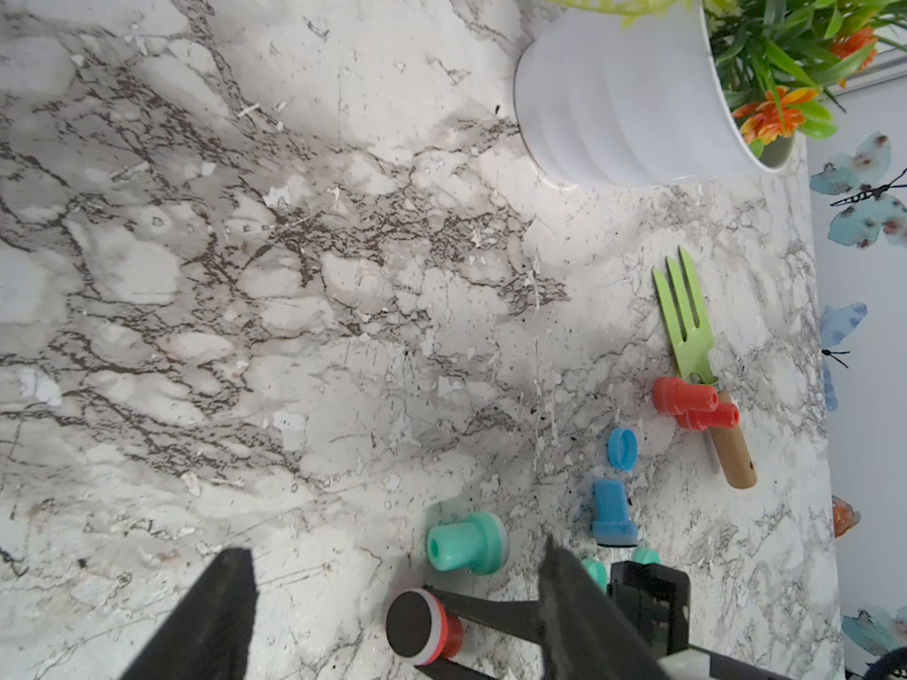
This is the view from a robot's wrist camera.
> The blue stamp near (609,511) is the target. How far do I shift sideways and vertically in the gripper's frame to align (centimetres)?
The in-plane displacement from the gripper axis to the blue stamp near (609,511) amounts to 13.6 centimetres to the right and 18.7 centimetres down.
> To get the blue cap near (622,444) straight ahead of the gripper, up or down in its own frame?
For pointing at the blue cap near (622,444), the required vertical shift in the end effector's frame is down.
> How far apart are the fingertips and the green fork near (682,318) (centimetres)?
Around 41.4 centimetres, I'd say.
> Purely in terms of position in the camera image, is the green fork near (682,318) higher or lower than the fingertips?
The green fork near (682,318) is higher in the camera image.
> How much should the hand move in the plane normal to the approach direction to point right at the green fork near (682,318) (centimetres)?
It's 23.9 centimetres to the right and 14.1 centimetres down.
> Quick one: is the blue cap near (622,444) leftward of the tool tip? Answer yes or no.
no
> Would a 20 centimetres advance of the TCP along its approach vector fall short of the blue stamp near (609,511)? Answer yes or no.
no
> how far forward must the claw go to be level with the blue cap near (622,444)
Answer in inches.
Approx. 8.4 inches.
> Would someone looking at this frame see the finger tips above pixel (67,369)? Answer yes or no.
No.
